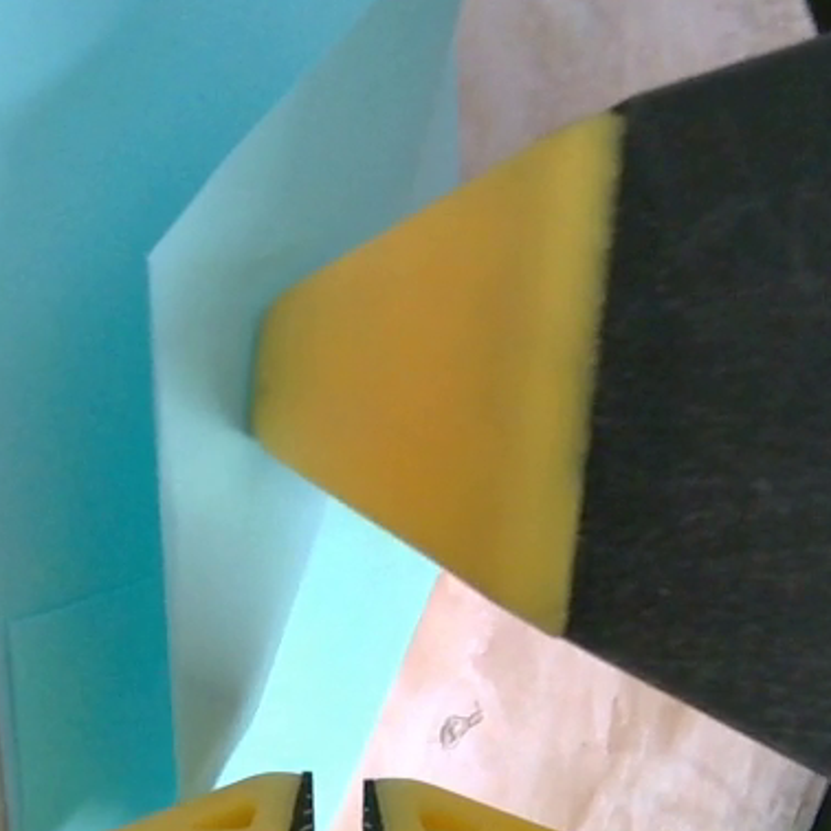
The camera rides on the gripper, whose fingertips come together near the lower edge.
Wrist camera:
> The turquoise paper located at x=91, y=89, left of the hand or right of it?
A: left B: right
A
> How far ahead of the fingertips is the turquoise paper located at x=91, y=89, measured along the gripper's pointing direction?
A: 38 mm B: 26 mm C: 18 mm
A
> in my own camera frame should I move up or down so I'm pointing straight at the turquoise paper located at x=91, y=89
A: up B: down
A
